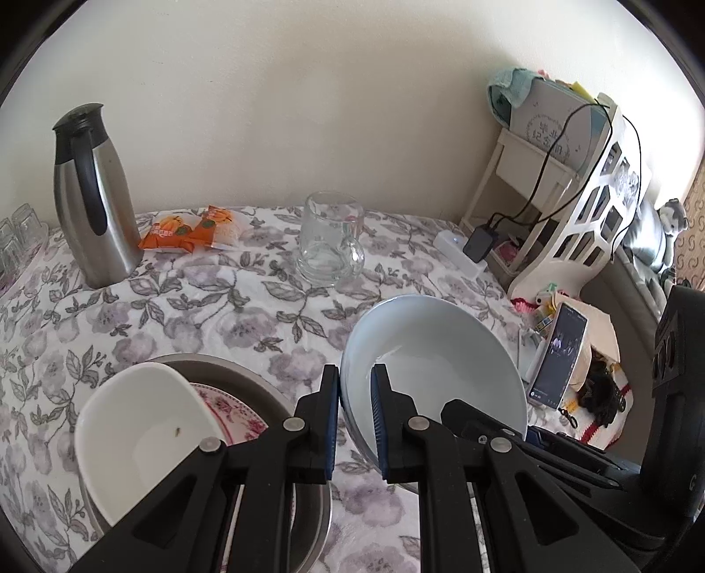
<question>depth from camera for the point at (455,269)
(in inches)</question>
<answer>19.6</answer>
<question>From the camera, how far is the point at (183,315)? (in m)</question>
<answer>0.304</answer>
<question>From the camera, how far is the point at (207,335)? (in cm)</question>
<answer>29.8</answer>
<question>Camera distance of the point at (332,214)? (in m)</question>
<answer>0.336</answer>
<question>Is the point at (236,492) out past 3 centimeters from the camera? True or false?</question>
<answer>true</answer>
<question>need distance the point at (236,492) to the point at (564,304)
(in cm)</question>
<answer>45.9</answer>
